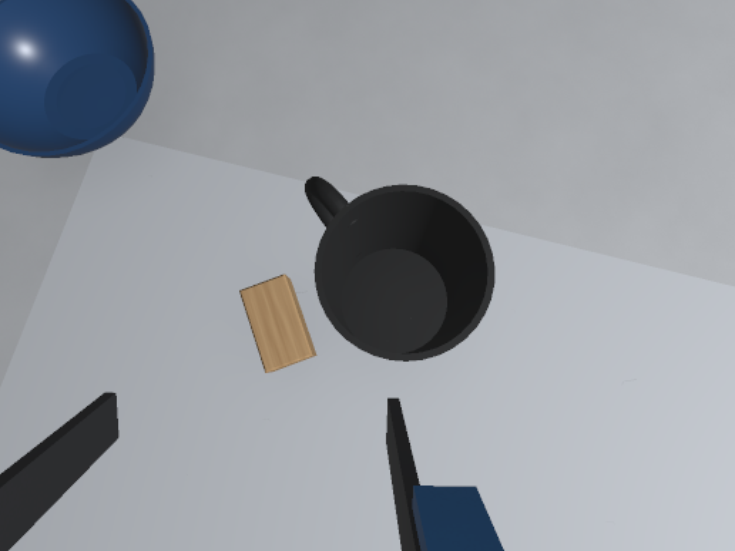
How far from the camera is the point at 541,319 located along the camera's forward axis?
0.29 meters

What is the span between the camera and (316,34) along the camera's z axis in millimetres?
332

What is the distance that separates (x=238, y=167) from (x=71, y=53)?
15.7 centimetres

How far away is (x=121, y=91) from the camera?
322 mm

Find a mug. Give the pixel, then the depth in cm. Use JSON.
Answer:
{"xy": [400, 269], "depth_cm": 29.5}

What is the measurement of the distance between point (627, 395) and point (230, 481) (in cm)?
25.4

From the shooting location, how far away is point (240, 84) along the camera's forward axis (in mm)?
326

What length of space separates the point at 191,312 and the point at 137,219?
7.8 cm

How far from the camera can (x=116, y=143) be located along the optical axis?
12.59 inches

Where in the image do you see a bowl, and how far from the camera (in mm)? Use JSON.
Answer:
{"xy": [57, 69], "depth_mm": 326}

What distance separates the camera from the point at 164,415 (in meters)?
0.29

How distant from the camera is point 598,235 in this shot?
301mm

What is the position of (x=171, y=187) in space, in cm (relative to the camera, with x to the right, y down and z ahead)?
(-13.9, -6.3, 31.3)

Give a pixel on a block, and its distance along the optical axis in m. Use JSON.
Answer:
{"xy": [277, 323], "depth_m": 0.272}

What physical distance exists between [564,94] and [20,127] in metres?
0.38

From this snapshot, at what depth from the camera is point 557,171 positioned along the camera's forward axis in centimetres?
31.0

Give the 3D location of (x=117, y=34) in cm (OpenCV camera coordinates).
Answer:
(-18.2, -17.5, 31.8)
